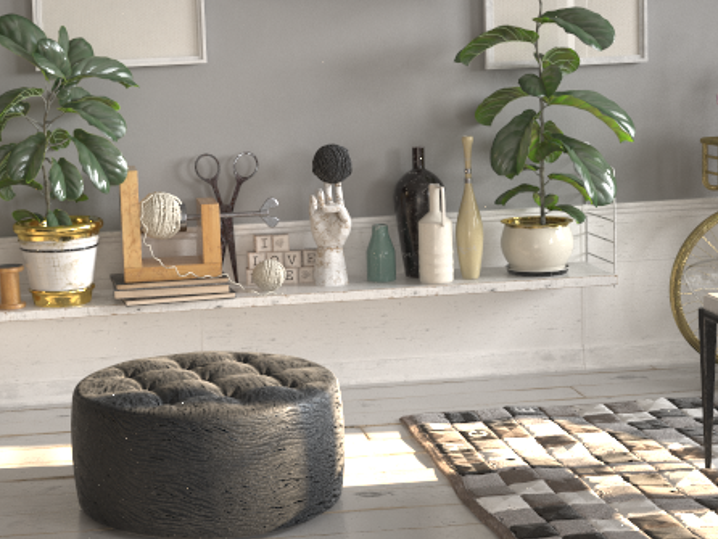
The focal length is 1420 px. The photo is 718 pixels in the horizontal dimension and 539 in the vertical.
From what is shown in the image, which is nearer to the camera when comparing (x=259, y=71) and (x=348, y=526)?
(x=348, y=526)

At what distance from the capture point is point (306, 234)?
5.03 meters

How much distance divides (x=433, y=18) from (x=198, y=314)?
4.33 feet

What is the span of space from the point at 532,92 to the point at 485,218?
1.93 ft

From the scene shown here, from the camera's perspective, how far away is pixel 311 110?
16.3ft

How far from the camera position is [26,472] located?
13.6 ft

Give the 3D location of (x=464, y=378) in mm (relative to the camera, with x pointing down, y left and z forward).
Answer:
(387, -368, 5172)

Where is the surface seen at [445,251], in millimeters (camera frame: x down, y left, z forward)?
(-61, -282, 4823)

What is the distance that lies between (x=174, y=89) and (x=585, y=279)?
1533mm

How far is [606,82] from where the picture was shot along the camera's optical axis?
5.16 meters

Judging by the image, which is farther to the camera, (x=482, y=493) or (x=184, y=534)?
(x=482, y=493)

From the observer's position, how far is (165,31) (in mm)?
4793

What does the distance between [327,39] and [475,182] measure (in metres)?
0.74

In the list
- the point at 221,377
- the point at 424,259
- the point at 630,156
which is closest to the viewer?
the point at 221,377

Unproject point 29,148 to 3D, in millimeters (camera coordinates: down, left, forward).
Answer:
(-379, 1034, 4395)

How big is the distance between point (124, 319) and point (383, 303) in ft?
3.02

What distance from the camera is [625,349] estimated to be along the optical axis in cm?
531

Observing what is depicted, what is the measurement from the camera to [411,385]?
509 centimetres

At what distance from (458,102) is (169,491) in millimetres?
2089

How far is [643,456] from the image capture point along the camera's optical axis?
13.7ft

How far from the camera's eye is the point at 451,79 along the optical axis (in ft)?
16.5

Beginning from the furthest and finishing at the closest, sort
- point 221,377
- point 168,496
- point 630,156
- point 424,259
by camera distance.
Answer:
point 630,156 → point 424,259 → point 221,377 → point 168,496

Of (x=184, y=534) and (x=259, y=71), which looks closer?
(x=184, y=534)
